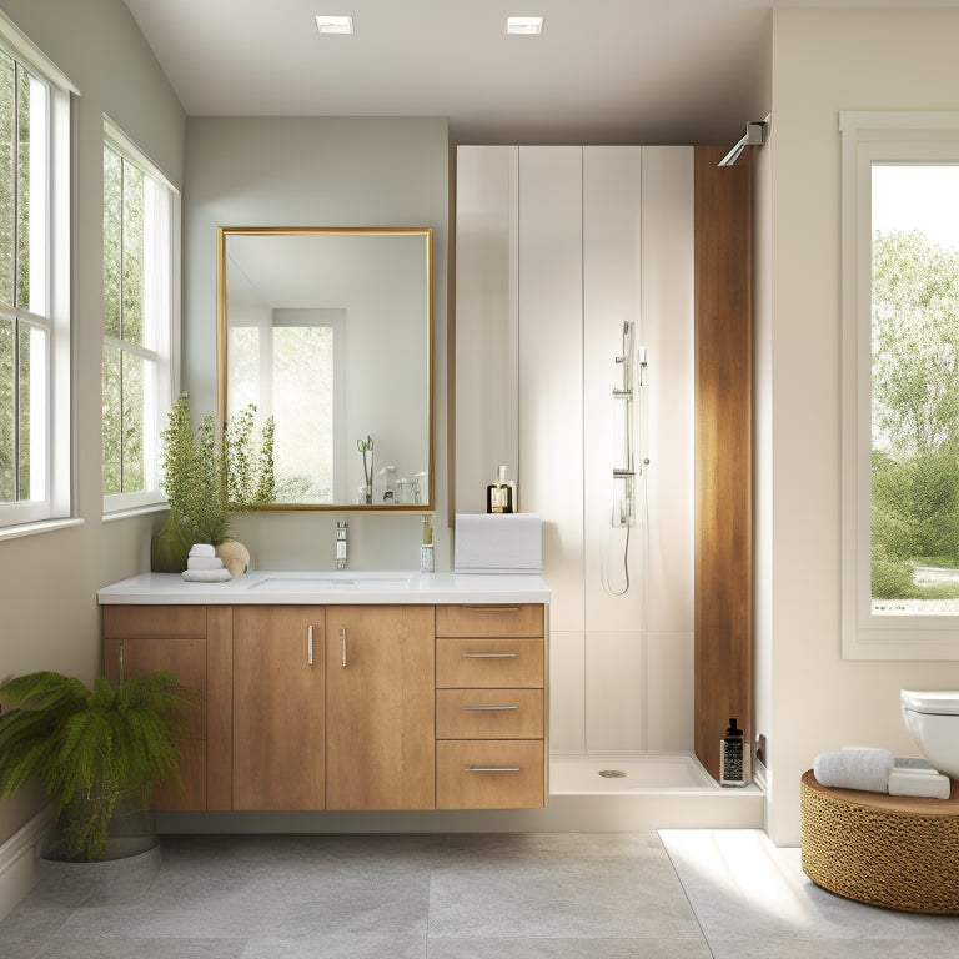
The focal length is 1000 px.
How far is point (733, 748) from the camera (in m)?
3.590
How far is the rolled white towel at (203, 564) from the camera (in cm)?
353.1
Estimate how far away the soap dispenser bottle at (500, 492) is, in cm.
398.2
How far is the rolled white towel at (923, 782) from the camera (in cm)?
288.9
